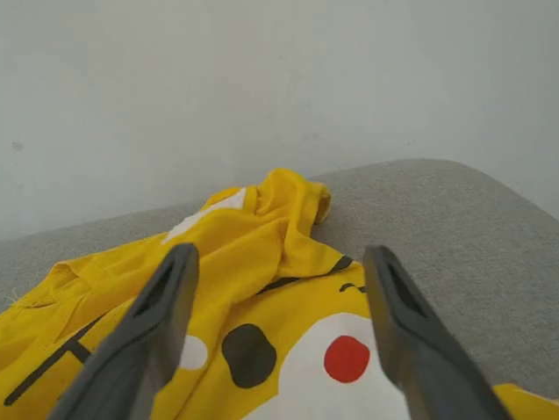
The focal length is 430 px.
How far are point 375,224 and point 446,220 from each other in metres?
0.051

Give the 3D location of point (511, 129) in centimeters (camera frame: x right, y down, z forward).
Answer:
(28.1, -9.8, 52.2)

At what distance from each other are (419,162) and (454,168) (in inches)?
1.22

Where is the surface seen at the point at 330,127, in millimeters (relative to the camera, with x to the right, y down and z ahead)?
(56, -92, 486)

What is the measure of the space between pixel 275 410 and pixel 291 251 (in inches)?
3.51

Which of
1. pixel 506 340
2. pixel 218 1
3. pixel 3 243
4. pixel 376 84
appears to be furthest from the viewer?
pixel 376 84

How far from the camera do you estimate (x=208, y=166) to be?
0.488 m

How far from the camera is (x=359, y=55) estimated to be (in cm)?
44.8

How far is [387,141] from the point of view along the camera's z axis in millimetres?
507

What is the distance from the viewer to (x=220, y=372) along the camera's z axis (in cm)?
19.9

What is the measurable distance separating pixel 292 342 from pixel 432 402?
5.79 inches

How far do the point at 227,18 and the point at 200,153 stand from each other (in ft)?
0.470

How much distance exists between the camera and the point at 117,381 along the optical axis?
0.230ft

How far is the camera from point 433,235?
0.296 m

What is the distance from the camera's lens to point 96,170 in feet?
1.536

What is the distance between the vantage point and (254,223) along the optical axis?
0.879ft

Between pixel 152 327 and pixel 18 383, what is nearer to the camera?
pixel 152 327

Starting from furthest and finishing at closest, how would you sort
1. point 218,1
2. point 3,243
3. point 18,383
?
point 218,1 → point 3,243 → point 18,383

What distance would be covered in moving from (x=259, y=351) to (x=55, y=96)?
1.134ft

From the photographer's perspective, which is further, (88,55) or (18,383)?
(88,55)

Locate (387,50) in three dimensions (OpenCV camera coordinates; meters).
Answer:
(0.112, -0.167, 0.450)

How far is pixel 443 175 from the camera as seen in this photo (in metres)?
0.380

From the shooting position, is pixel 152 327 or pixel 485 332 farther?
pixel 485 332
